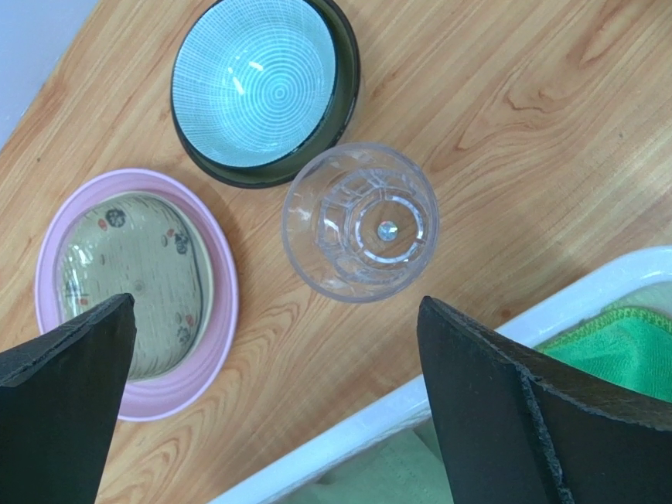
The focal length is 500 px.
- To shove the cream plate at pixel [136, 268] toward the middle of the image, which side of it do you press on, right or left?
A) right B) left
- B) left
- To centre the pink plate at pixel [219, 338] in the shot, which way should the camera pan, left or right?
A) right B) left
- B) left
